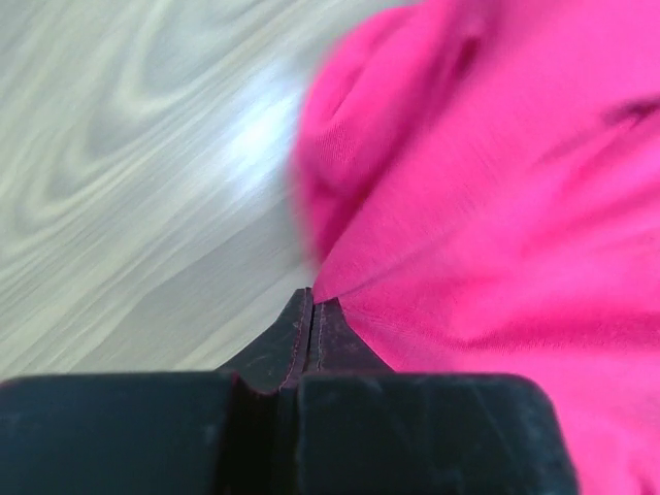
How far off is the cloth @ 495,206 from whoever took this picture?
14.5 centimeters
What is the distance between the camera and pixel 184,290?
17.9 centimeters
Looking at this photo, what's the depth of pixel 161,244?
17.1 centimeters
